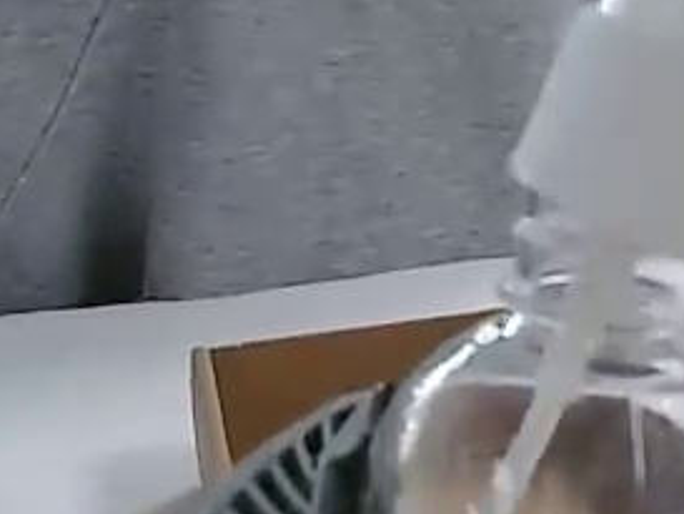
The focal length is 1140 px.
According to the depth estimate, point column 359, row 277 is 20.7 inches from the camera.
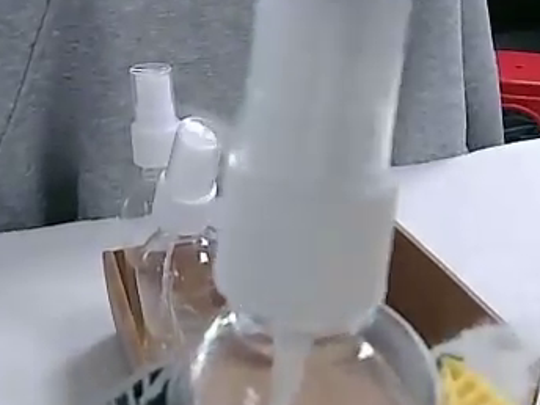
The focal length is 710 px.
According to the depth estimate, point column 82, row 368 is 14.3 inches from the camera.
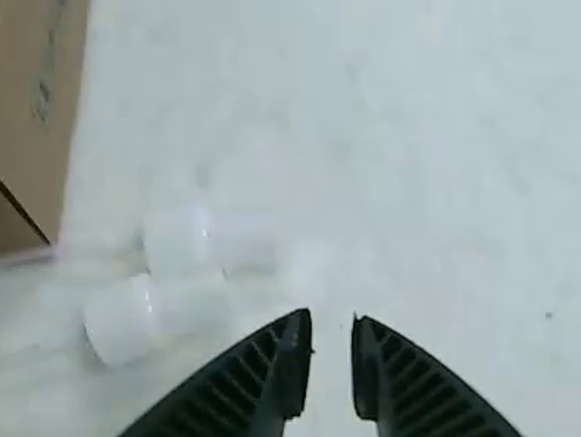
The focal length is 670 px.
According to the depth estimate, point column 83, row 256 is 8.7 inches from the camera.
